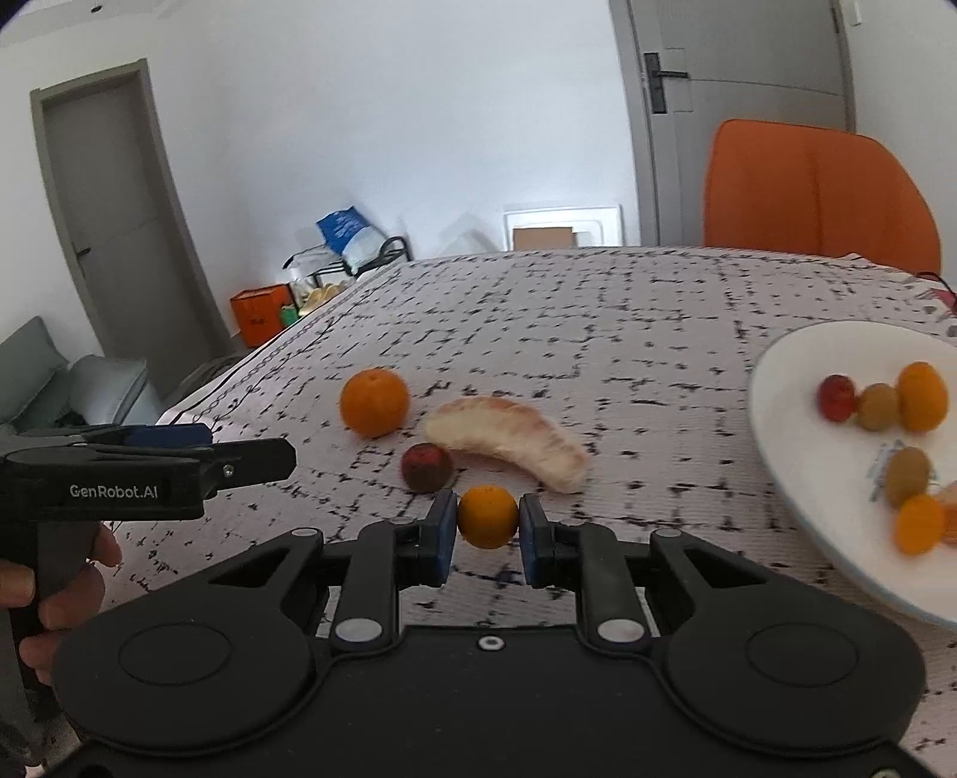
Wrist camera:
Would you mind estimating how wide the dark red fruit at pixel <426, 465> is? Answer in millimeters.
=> 25mm, roughly.
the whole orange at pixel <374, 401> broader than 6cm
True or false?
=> false
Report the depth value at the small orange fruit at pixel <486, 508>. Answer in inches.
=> 5.0in, roughly.
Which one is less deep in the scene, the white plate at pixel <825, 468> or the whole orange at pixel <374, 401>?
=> That's the white plate.
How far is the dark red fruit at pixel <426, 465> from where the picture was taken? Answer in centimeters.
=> Estimated at 21.1cm.
